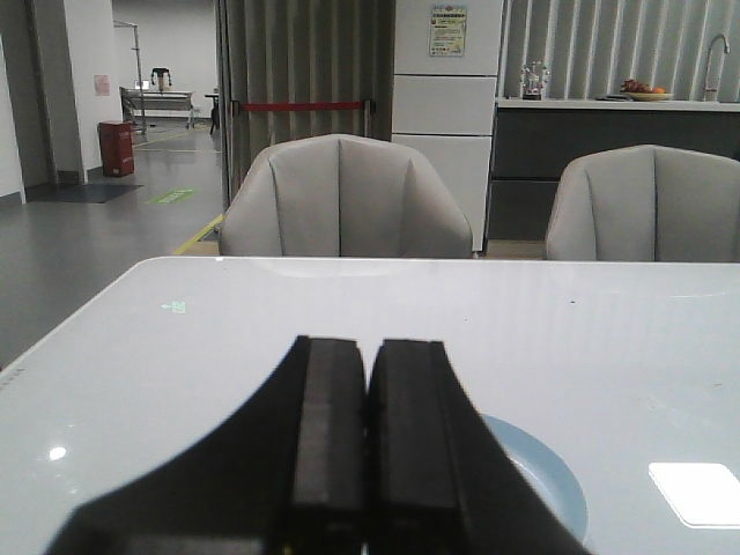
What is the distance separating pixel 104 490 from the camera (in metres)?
0.39

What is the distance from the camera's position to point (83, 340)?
2.032 feet

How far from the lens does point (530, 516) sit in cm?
7.1

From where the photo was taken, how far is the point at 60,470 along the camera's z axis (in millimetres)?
415

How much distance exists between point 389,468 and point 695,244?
3.869 ft

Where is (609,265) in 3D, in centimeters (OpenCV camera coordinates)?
(38.1, 2.2, 91.0)

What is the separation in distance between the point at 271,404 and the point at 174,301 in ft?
2.25

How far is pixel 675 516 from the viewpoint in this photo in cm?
37.8

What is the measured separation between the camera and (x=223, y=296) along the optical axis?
0.75 m

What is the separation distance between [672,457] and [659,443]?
1.8 centimetres

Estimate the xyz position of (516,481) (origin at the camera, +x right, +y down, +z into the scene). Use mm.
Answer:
(20, 31, 77)

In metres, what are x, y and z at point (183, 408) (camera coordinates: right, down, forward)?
(-0.163, 0.136, 0.495)

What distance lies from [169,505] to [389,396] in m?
0.04

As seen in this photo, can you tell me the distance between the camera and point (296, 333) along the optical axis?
0.64 metres

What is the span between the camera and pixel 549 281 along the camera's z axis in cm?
83.1

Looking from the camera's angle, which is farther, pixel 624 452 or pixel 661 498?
pixel 624 452

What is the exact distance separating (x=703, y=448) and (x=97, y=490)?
45.3 cm

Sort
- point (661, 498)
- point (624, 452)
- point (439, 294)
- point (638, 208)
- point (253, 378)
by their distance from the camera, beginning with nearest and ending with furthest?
point (661, 498) < point (624, 452) < point (253, 378) < point (439, 294) < point (638, 208)

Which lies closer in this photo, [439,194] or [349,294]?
[349,294]

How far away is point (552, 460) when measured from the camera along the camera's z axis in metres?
0.41

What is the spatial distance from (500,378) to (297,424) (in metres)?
0.50

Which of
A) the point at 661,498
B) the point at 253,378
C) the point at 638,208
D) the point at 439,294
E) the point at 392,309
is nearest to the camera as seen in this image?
the point at 661,498

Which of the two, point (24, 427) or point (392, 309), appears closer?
point (24, 427)
